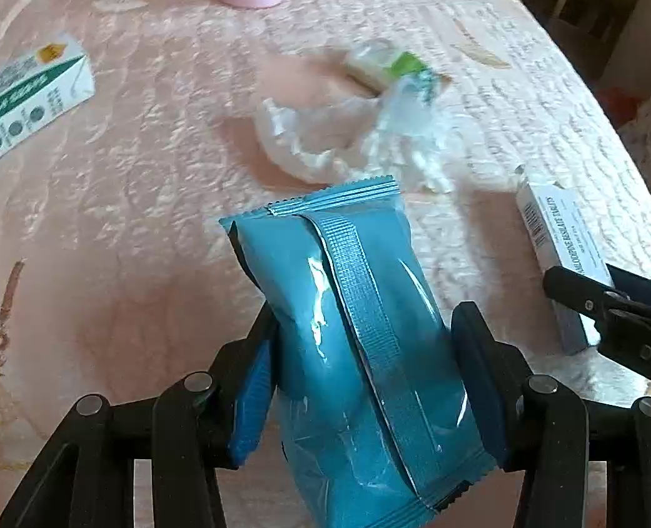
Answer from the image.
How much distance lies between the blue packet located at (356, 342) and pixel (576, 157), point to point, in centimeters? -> 31.0
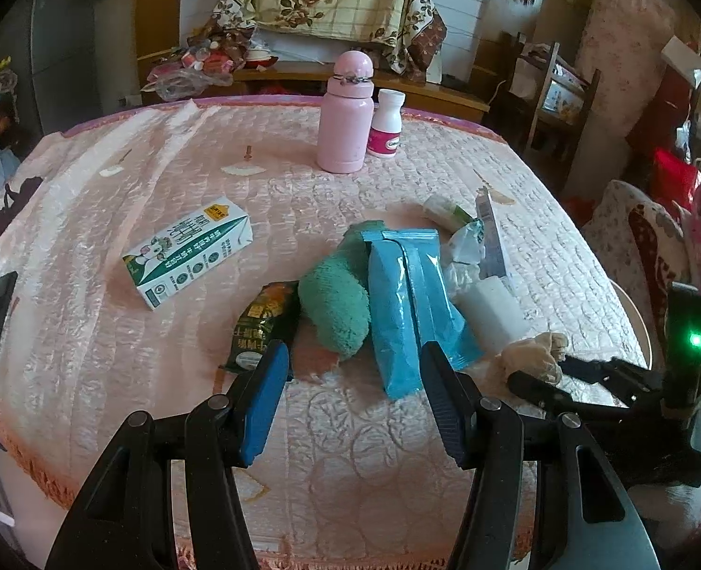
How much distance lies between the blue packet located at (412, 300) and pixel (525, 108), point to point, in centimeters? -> 153.2
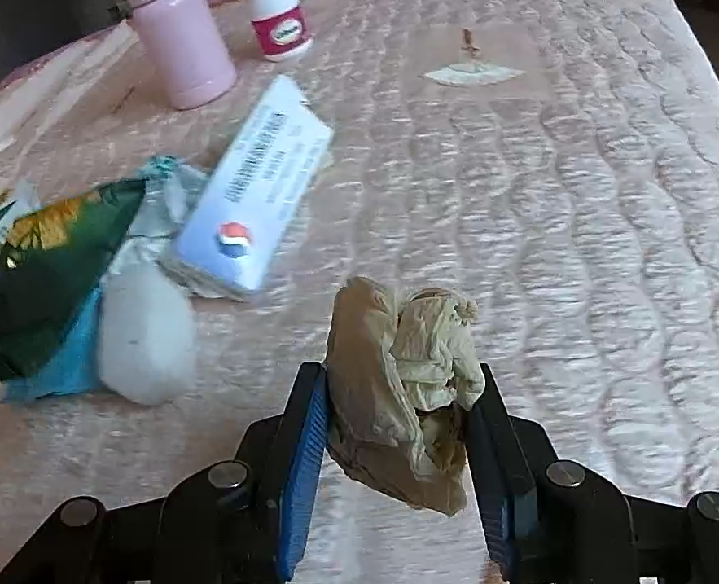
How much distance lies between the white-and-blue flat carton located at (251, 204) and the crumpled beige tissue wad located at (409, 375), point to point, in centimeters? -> 16.8
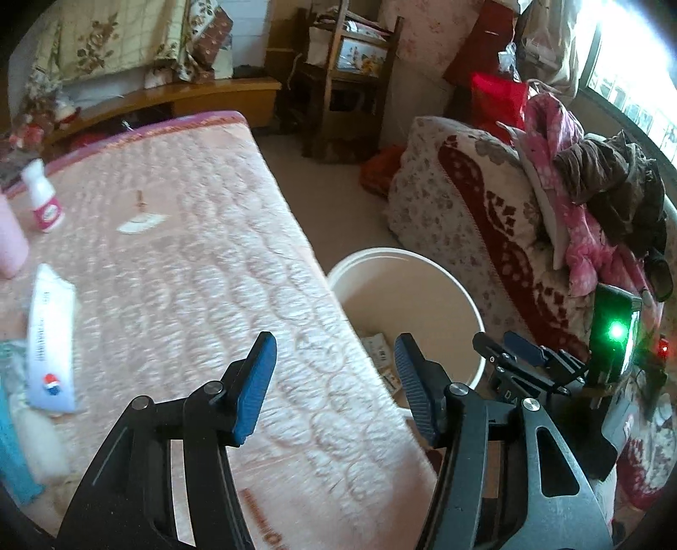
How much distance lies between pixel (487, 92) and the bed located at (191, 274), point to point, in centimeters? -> 98.7
